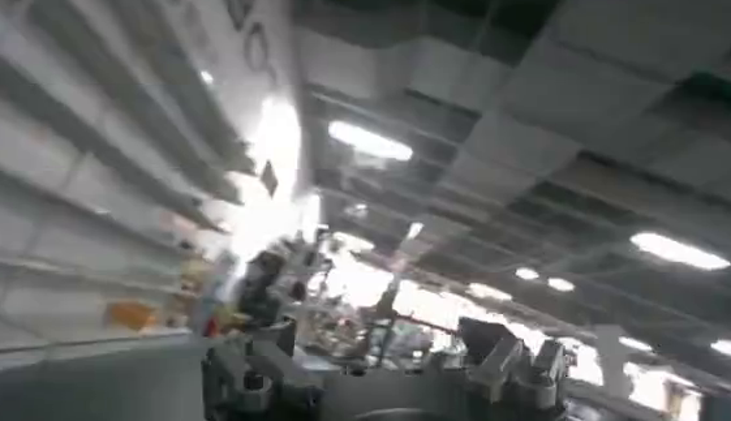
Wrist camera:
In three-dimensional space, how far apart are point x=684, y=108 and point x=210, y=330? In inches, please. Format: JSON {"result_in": 232}
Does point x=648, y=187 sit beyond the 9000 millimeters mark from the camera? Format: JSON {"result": false}
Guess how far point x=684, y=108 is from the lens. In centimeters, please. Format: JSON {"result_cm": 430}
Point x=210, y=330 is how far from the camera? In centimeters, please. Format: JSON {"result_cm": 551}
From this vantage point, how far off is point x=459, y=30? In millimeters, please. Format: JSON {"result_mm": 4946}
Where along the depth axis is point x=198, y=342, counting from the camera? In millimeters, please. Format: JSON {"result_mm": 4726}
